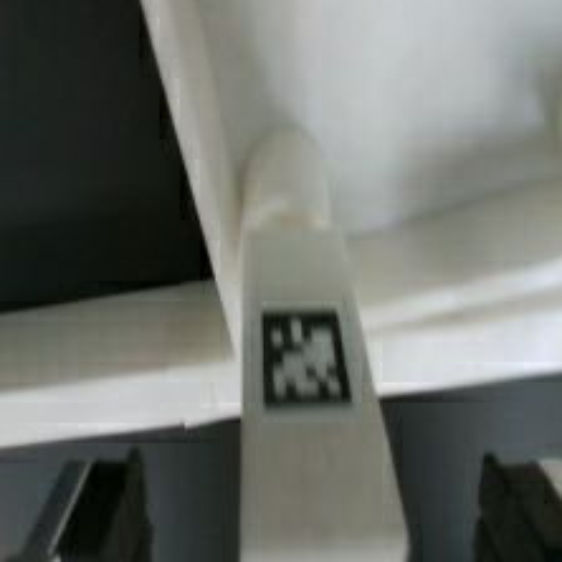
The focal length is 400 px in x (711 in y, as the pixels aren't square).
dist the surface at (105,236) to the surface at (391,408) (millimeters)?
Roughly 148 millimeters.
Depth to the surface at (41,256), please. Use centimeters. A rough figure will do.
Roughly 18 centimeters.
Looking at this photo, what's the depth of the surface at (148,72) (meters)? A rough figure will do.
Roughly 0.14 meters.
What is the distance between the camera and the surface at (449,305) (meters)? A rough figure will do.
Roughly 0.15 meters.
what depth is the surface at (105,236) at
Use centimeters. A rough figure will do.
Roughly 17 centimeters.
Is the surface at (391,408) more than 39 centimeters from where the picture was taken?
No.
